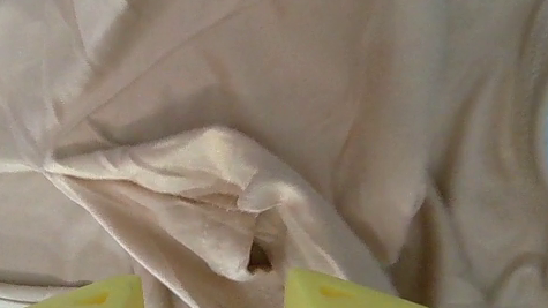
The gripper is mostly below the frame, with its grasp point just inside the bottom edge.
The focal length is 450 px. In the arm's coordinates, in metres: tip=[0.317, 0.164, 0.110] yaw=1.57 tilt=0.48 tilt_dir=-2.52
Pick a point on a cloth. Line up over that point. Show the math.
Cloth: at (295, 68)
Spot straight below the gripper: (273, 206)
Error right in the image ≈ 0.008 m
Error up in the image ≈ 0.051 m
Image right, in the arm's axes = (cos(yaw), sin(yaw)) = (cos(1.57), sin(1.57)) = (0.001, 1.000)
Image up, in the arm's axes = (-sin(yaw), cos(yaw)) = (-1.000, 0.001)
Move = error right · image right + error up · image up = 0.008 · (0.001, 1.000) + 0.051 · (-1.000, 0.001) = (-0.051, 0.008) m
New position = tip + move = (0.317, 0.164) + (-0.051, 0.008) = (0.266, 0.172) m
Distance to move = √((-0.051)² + 0.008²) = 0.052 m
Already lined up (within 0.02 m)? 0.052 ≥ 0.02, so no
